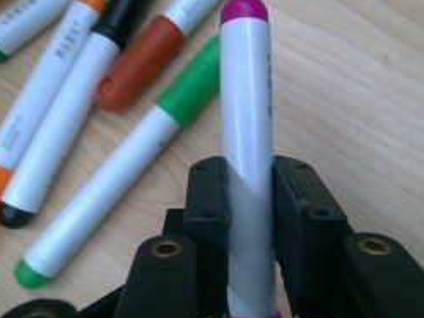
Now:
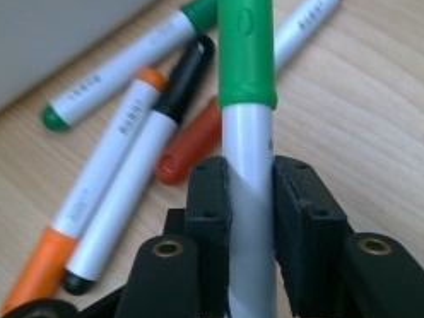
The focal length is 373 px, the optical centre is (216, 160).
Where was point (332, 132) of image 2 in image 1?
[286, 54]
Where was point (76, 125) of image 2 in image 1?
[12, 55]
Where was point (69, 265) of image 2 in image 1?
[4, 197]
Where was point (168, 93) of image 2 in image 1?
[109, 13]
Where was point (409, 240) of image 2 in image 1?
[365, 162]
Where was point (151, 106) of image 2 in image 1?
[90, 28]
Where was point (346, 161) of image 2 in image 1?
[300, 83]
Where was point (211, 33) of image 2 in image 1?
out of view
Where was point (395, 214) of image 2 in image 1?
[351, 136]
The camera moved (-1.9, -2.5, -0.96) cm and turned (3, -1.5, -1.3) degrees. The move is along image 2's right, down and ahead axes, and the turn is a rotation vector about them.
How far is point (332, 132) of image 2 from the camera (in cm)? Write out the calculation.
In image 1: (286, 54)
Lens distortion: small
With the camera's turn undone = (286, 54) rotated by (-3, 1.5, 1.3) degrees = (297, 76)
Parallax in y = 76 − 132 = -56 px
Pixels from centre = 76 − 160 = -84 px
Depth = (focal length × move down − pixels from centre × move ahead) / parallax = (373 × (-2.5) − (-84) × (-0.96)) / (-56) = (-932.5 − 80.64) / (-56) = -1013.14 / (-56) = 18.1 cm
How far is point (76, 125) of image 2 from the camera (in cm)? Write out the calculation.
In image 1: (12, 55)
Lens distortion: small
With the camera's turn undone = (12, 55) rotated by (-3, 1.5, 1.3) degrees = (29, 73)
Parallax in y = 73 − 125 = -52 px
Pixels from centre = 73 − 160 = -87 px
Depth = (focal length × move down − pixels from centre × move ahead) / parallax = (373 × (-2.5) − (-87) × (-0.96)) / (-52) = (-932.5 − 83.52) / (-52) = -1016.02 / (-52) = 19.5 cm
